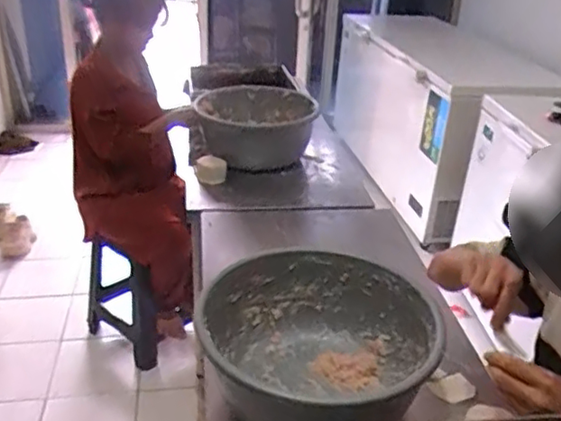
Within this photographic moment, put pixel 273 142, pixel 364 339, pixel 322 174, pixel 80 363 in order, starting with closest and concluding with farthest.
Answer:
pixel 364 339 < pixel 273 142 < pixel 322 174 < pixel 80 363

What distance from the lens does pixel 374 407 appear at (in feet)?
2.679

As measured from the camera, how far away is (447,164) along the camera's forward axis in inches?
112.63

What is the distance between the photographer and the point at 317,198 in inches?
72.46

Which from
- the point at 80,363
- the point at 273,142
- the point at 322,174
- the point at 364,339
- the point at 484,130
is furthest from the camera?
the point at 484,130

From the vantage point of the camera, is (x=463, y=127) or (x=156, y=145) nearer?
(x=156, y=145)

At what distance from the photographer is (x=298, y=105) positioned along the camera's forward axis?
6.548 feet

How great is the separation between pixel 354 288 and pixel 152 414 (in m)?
1.197

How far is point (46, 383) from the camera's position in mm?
2120

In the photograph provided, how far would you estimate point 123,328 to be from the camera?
2358 mm

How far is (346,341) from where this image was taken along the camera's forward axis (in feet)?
3.753

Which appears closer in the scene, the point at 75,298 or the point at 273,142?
the point at 273,142

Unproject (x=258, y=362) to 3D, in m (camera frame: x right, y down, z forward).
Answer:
(-0.039, 0.272, 1.099)

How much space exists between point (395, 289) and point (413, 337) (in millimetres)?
89

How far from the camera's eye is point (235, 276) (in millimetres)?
1072

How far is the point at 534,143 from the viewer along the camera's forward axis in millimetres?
2256

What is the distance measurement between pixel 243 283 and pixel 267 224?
61.0cm

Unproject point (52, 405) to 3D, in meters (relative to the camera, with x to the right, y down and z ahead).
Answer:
(-0.764, 0.653, 2.062)

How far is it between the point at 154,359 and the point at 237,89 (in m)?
1.049

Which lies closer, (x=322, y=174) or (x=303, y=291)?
(x=303, y=291)

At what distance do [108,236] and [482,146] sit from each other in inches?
61.55

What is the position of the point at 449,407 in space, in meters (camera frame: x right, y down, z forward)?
(0.286, 0.333, 1.046)

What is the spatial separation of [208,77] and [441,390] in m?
1.820
